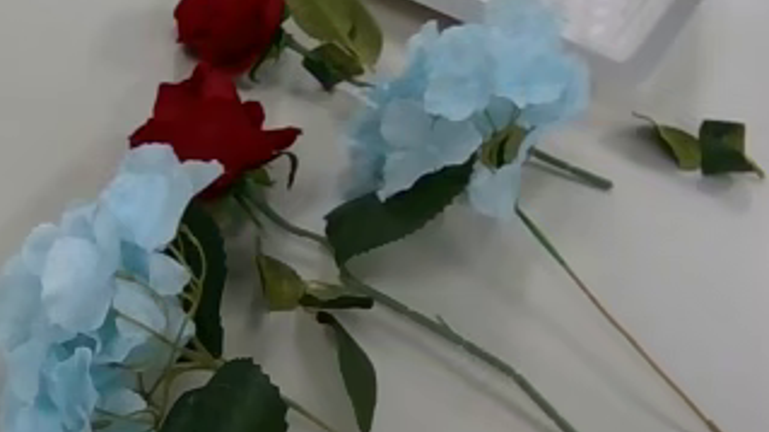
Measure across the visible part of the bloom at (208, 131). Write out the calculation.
Physical size ≈ 6.6 cm
Edge pixels: (157, 93), (257, 168)
Size in pixels = sqrt((257 - 157)^2 + (168 - 93)^2) = 125 px
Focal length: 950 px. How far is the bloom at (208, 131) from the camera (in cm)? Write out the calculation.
Distance = focal length * physical size / size in pixels = 950 * 6.6 / 125 = 50.2 cm
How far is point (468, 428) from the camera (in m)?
0.501
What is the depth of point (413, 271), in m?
0.553
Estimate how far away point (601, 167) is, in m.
0.646
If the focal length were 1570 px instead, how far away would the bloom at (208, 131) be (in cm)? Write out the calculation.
Distance = focal length * physical size / size in pixels = 1570 * 6.6 / 125 = 82.9 cm
